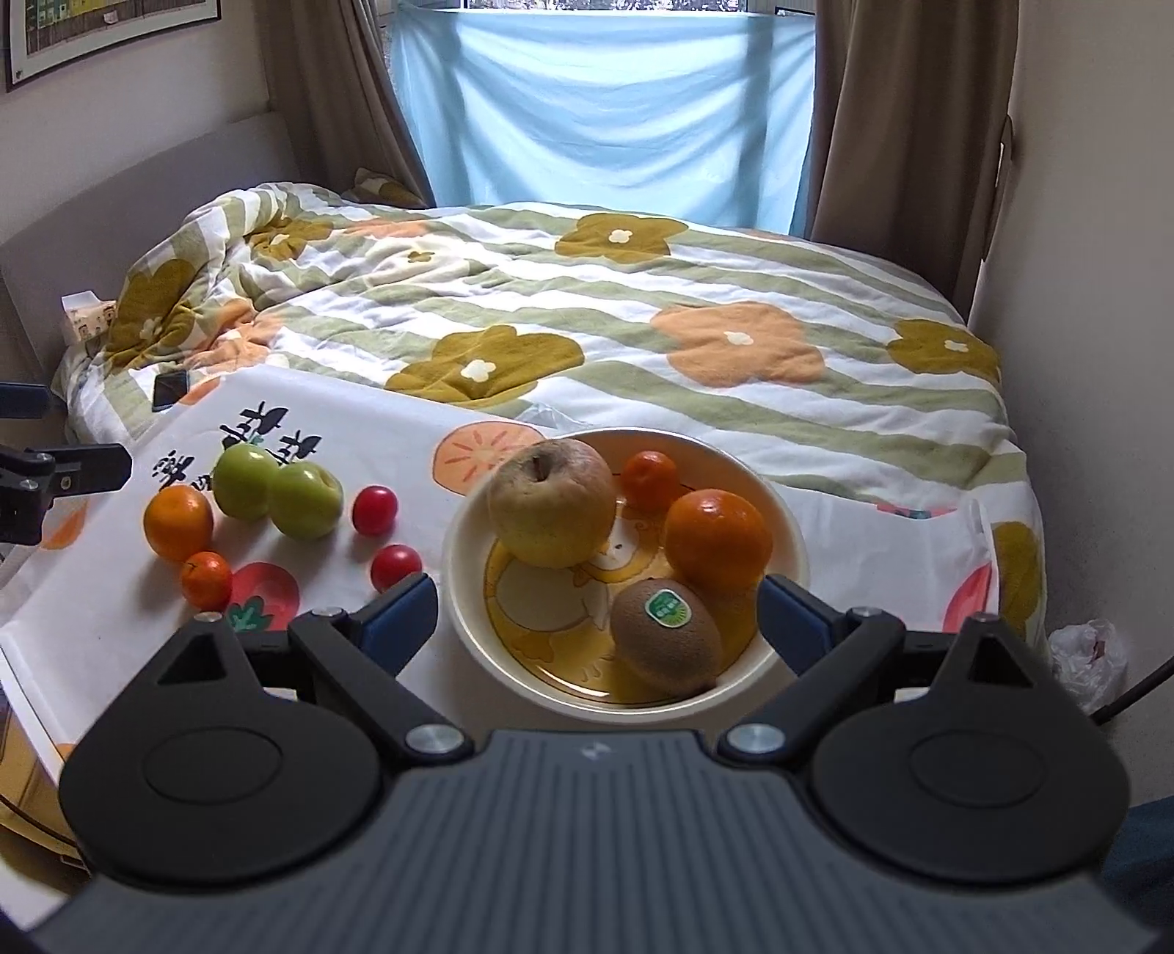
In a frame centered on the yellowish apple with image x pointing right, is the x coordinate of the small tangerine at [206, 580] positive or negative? Negative.
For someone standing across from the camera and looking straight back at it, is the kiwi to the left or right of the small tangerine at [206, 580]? Left.
